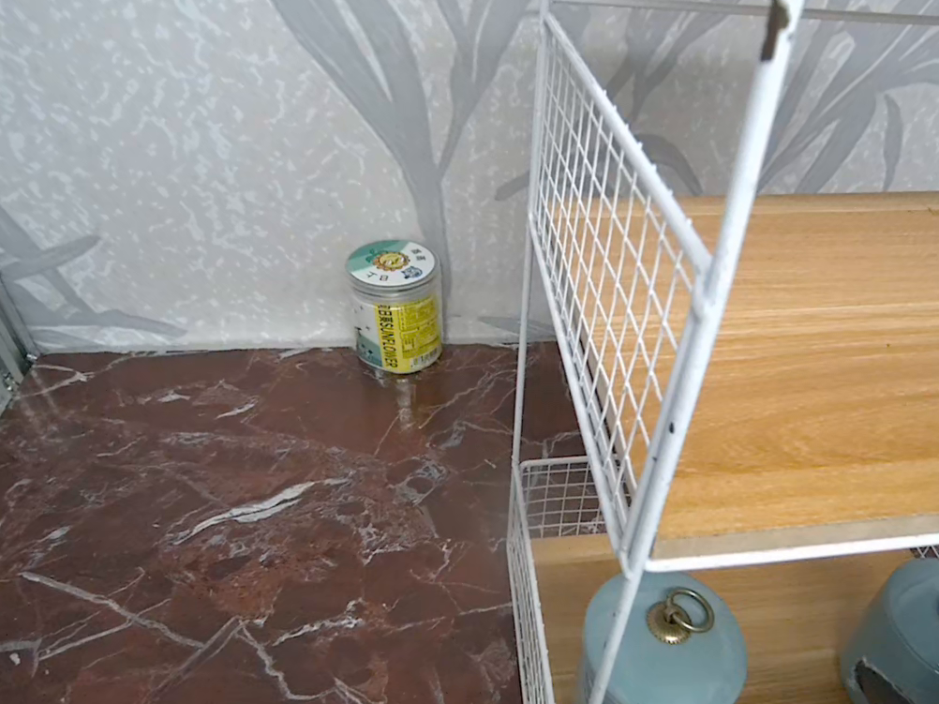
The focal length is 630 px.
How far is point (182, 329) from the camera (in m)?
0.603
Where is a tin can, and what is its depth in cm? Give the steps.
Pixel: (394, 269)
Endpoints: (353, 307), (438, 306)
Span in the image = sqrt((438 - 353)**2 + (307 - 306)**2) = 85 px
True span ~ 7.3 cm
Depth = focal length * true span / span in the image = 630 * 7.3 / 85 = 54.1 cm
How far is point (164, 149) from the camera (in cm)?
50.8
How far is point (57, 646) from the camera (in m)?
0.383
